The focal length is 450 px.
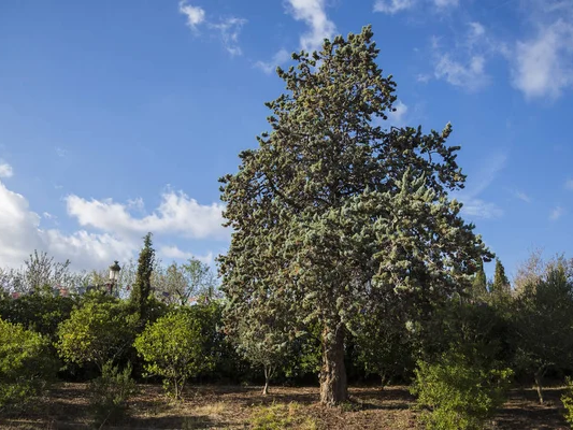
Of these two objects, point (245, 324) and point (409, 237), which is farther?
point (245, 324)

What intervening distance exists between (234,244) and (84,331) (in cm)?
523

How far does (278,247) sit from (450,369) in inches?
179

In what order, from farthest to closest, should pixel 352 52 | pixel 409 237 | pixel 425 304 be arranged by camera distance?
pixel 352 52 → pixel 425 304 → pixel 409 237

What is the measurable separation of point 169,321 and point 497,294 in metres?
17.2

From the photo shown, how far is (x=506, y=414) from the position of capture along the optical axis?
37.4ft

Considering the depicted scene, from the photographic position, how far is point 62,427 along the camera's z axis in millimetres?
9686

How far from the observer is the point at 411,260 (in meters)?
8.85

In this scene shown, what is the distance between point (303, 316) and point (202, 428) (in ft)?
10.7

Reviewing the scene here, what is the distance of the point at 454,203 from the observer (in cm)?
857

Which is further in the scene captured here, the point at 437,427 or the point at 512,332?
the point at 512,332

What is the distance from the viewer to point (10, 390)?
9614 millimetres

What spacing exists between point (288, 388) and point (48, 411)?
7086 millimetres

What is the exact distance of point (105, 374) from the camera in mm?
10239

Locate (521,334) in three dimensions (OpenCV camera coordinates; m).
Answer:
(6.57, 3.35, 12.51)

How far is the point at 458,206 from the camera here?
8.54 metres

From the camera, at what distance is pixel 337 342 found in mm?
11637

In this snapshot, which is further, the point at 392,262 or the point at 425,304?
the point at 425,304

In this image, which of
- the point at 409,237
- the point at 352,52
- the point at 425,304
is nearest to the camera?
the point at 409,237

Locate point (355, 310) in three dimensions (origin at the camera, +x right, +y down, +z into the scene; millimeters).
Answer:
(1422, 1965, 9231)

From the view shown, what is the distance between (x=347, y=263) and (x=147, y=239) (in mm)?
9966

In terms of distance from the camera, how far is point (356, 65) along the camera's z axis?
40.3 ft

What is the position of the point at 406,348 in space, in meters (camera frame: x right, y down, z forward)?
(3.78, 4.20, 14.02)
